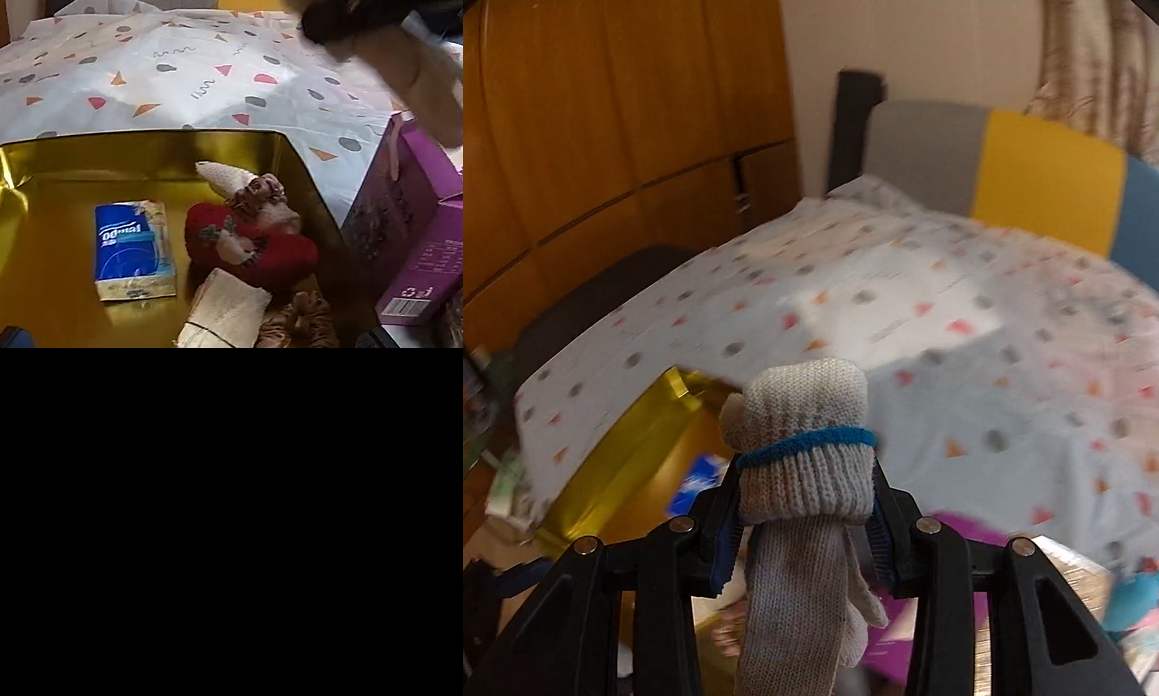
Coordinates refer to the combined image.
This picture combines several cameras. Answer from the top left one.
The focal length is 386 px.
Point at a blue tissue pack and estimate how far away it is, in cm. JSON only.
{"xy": [131, 251], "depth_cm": 25.7}
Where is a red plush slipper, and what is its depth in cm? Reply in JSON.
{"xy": [249, 248], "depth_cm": 25.5}
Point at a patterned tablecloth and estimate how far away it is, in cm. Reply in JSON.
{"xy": [134, 72], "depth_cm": 54.3}
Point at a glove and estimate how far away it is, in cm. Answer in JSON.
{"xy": [422, 79], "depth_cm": 13.1}
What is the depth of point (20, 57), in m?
0.72
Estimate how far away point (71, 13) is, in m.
0.98
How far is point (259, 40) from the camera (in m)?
0.71
